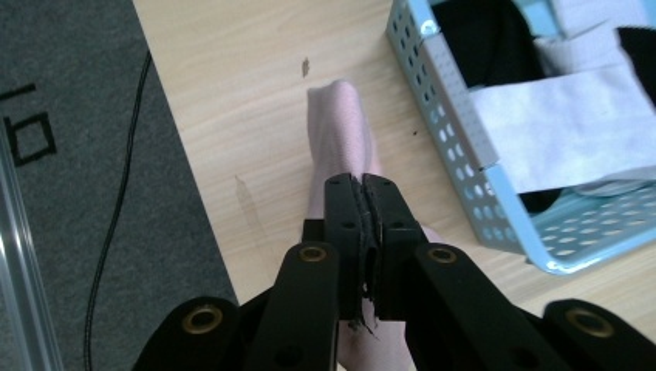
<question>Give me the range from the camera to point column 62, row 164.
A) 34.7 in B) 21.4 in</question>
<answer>A) 34.7 in</answer>
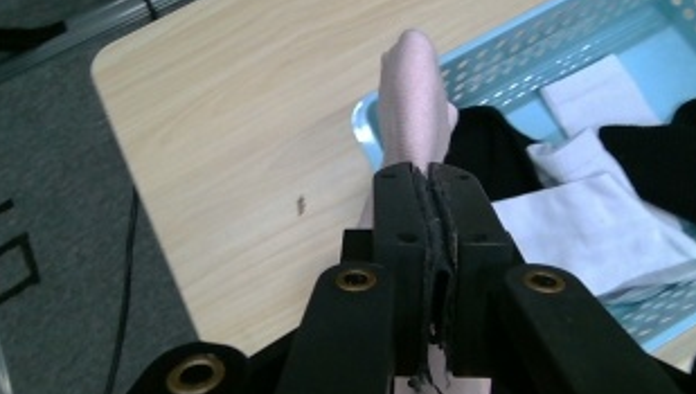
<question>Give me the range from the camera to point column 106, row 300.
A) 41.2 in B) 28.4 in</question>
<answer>A) 41.2 in</answer>
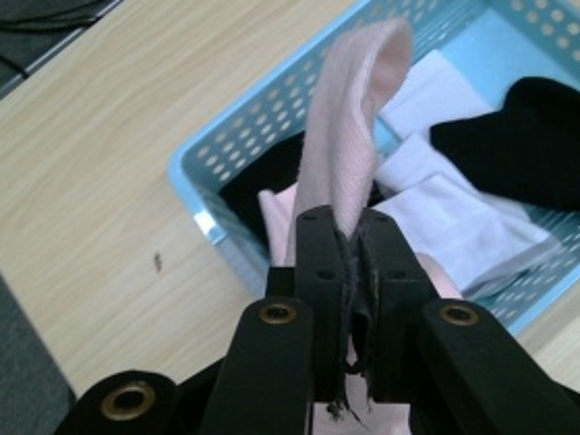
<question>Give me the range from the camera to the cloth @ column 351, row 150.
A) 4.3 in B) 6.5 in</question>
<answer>A) 4.3 in</answer>
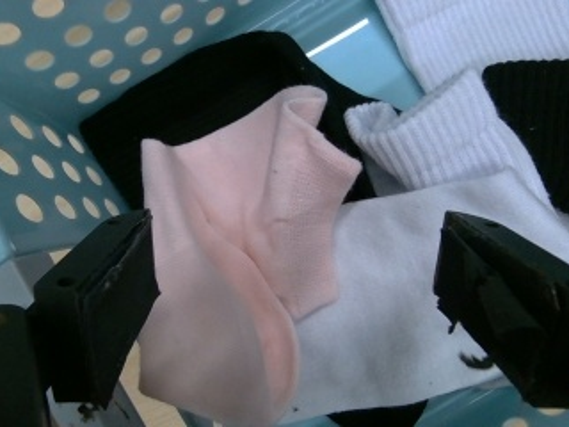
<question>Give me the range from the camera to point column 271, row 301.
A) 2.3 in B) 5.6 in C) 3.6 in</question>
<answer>B) 5.6 in</answer>
